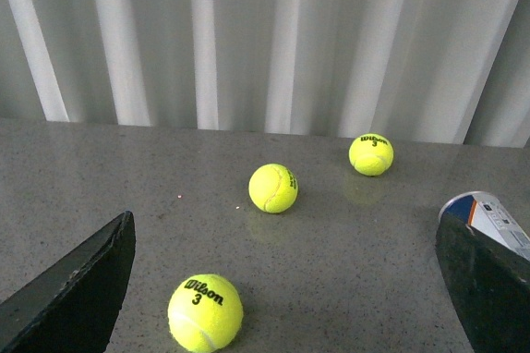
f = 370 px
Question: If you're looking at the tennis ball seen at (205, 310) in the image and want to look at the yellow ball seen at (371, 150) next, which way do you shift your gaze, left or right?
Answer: right

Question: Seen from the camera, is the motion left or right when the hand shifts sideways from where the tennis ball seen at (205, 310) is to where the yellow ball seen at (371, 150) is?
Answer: right

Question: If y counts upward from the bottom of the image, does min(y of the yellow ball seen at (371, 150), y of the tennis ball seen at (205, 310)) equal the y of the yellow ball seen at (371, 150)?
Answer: no

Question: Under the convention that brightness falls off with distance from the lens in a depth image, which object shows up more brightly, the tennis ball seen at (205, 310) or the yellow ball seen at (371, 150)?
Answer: the tennis ball

